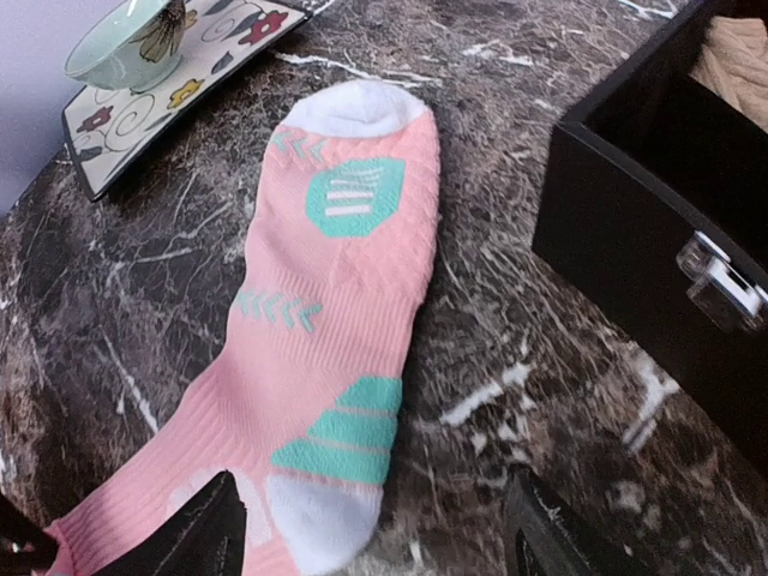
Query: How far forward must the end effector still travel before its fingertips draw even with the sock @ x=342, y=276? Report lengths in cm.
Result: Roughly 9.2 centimetres.
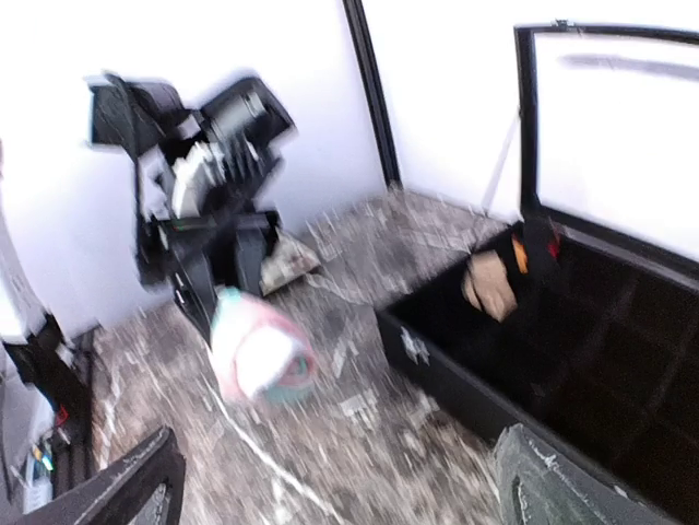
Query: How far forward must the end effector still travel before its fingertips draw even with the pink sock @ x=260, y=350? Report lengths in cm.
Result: Roughly 6.8 centimetres.
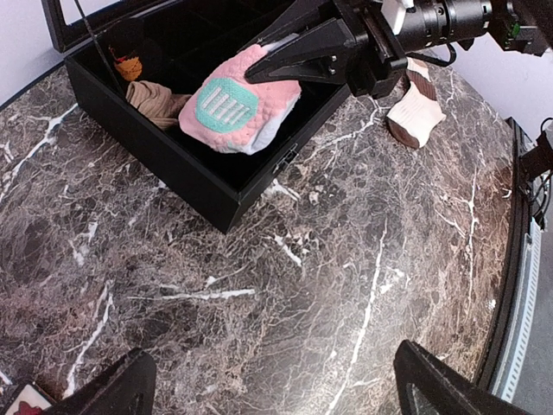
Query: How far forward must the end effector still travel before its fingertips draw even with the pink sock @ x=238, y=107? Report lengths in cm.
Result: Roughly 16.7 centimetres.
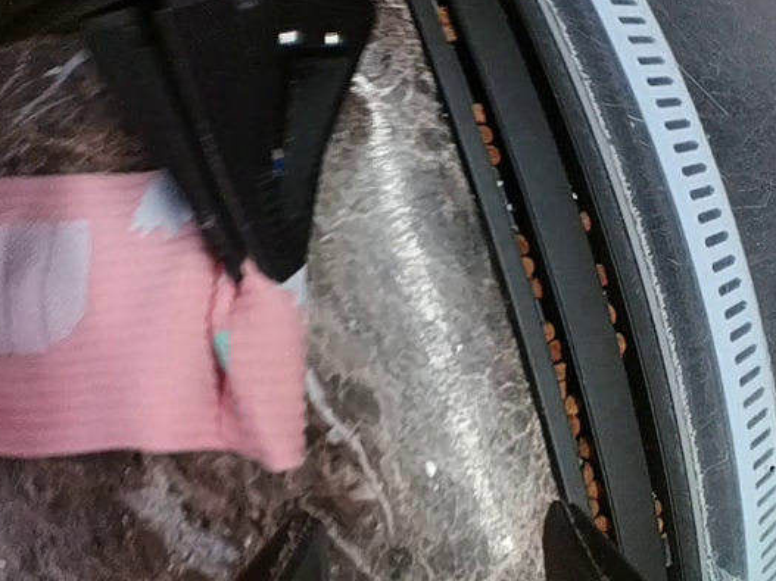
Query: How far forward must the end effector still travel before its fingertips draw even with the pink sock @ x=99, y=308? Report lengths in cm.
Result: Roughly 4.6 centimetres.
